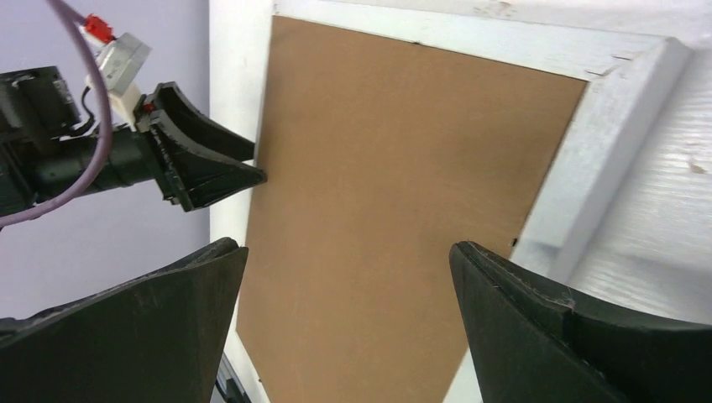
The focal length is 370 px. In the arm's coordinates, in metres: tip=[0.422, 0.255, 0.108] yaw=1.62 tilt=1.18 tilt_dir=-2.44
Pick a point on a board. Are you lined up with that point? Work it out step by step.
Board: at (403, 151)
Where the gripper would land if lowered vertically: (463, 231)
Offset right in the picture ≈ -0.045 m
Offset up in the picture ≈ 0.044 m
Picture right, in the arm's axes = (cos(yaw), sin(yaw)) = (cos(1.62), sin(1.62)) = (-0.049, 0.999)
Picture up, in the arm's axes = (-sin(yaw), cos(yaw)) = (-0.999, -0.049)
Move = offset right × picture right + offset up × picture up = -0.045 × (-0.049, 0.999) + 0.044 × (-0.999, -0.049) = (-0.042, -0.047) m
Target = tip + move = (0.422, 0.255) + (-0.042, -0.047) = (0.380, 0.208) m
Distance to move = √((-0.042)² + (-0.047)²) = 0.063 m
Lined up (within 0.02 m)? 0.063 ≥ 0.02, so no
